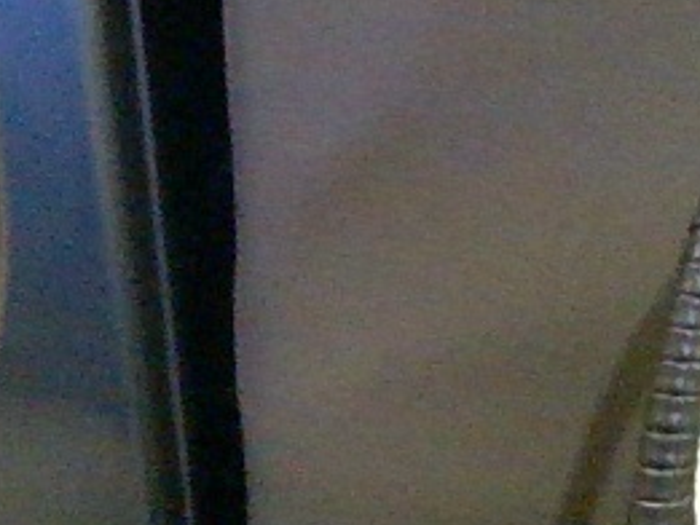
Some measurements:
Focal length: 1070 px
The estimated depth of the spot at (615, 180) from the camera is 327 millimetres.
As far as I can tell, the spot at (604, 57) is 307 millimetres from the camera.
The spot at (497, 274) and the spot at (690, 285) differ in depth, and the closer of them is the spot at (690, 285).
